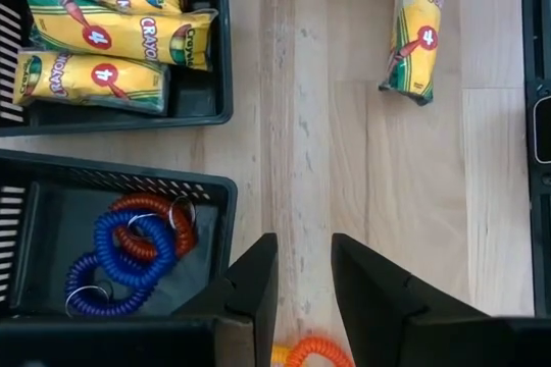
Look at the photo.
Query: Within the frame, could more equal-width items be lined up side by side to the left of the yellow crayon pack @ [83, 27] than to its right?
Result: No
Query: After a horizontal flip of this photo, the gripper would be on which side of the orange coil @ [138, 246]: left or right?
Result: Left
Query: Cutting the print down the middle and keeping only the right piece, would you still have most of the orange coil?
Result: No
